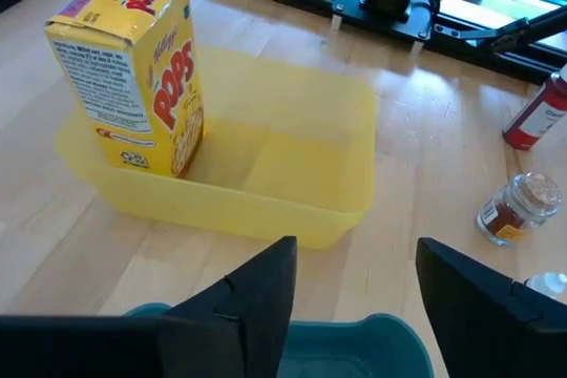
Input: Measured from the gripper's fingertips, which is closer: the small jar at (525, 203) or the yellow carton at (122, 40)? Format: JSON
Output: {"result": "yellow carton"}
Input: In this shot, which object is farther from the gripper's fingertips, the red squeeze bottle at (563, 90) or the yellow tray at (277, 183)? Format: JSON
Output: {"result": "red squeeze bottle"}
